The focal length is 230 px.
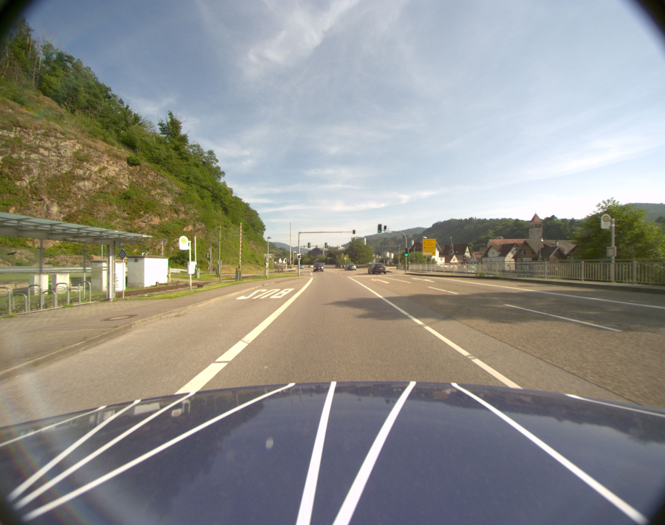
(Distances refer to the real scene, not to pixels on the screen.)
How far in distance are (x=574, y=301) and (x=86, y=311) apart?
18108mm

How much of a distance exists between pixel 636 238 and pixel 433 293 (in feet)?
50.6

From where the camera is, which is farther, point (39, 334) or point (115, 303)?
point (115, 303)

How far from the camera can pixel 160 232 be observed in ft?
155

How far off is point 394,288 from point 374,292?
2044 millimetres

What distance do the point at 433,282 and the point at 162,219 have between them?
54.5 meters

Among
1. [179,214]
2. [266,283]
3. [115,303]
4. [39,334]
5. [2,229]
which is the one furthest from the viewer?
[179,214]

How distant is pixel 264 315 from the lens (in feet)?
26.2

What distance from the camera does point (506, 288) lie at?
12.5m

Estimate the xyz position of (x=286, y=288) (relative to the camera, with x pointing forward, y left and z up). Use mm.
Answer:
(16043, 3100, -1830)

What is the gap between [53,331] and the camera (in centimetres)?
614

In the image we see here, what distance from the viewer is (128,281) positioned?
850 inches

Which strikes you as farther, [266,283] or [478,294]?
[266,283]

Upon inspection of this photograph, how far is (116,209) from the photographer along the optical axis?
42985 millimetres

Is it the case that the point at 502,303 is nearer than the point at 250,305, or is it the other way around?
the point at 502,303

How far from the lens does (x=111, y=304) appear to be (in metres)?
10.2

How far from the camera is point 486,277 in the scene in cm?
1835

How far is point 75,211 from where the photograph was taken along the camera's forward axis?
3721cm

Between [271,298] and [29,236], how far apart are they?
8.13 meters

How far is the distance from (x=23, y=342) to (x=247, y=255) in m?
63.7

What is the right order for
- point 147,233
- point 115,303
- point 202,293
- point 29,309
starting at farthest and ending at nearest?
1. point 147,233
2. point 202,293
3. point 115,303
4. point 29,309

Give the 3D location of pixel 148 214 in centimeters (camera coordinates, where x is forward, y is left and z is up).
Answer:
(4667, 3621, 951)

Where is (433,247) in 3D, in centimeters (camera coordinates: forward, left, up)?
(3267, -1409, 209)
